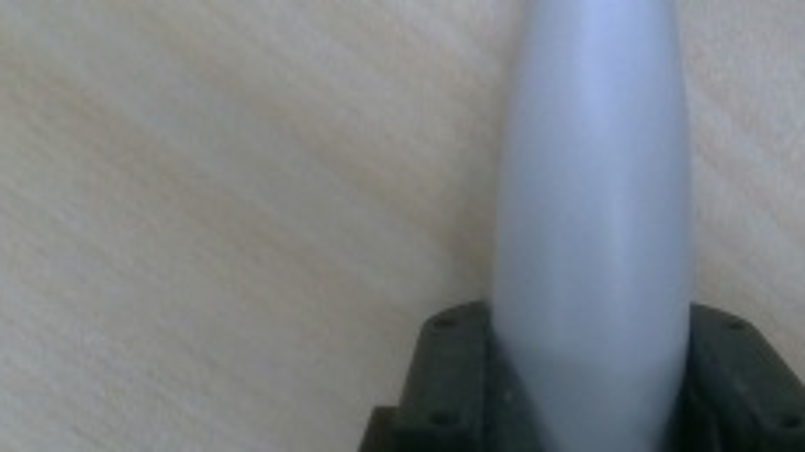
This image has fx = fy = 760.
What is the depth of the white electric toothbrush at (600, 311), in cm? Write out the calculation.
Physical span ≈ 2.2 cm
Edges: (495, 311), (687, 311)
Span in pixels = 687 − 495 = 192 px
Distance from the camera = focal length × physical span ÷ span in pixels = 760 × 2.2 ÷ 192 = 8.7 cm
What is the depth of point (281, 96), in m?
0.110
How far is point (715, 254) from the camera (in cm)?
11.5
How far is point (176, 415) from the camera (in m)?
0.118
